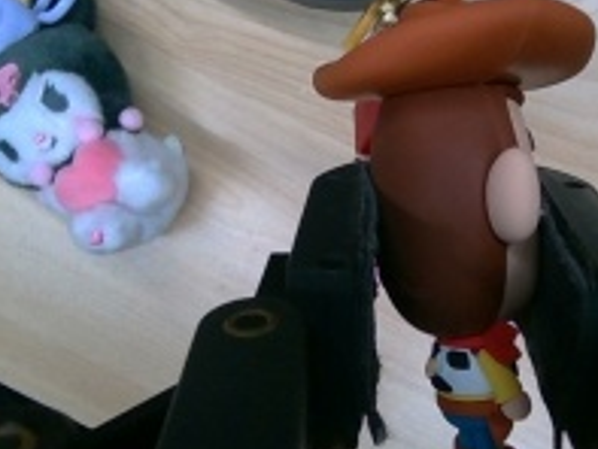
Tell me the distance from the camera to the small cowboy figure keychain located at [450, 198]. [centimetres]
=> The camera is 8.7 cm from the small cowboy figure keychain located at [450, 198].
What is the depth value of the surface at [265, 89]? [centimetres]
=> 30.8 cm, roughly.
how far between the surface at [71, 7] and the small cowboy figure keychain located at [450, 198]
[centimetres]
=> Around 24.0 cm.
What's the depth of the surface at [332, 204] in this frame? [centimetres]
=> That's 9.2 cm.
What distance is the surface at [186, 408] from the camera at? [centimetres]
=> About 6.2 cm from the camera.
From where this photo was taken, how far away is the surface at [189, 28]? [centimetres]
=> About 31.2 cm.
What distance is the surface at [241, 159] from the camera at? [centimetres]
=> The camera is 31.5 cm from the surface at [241, 159].
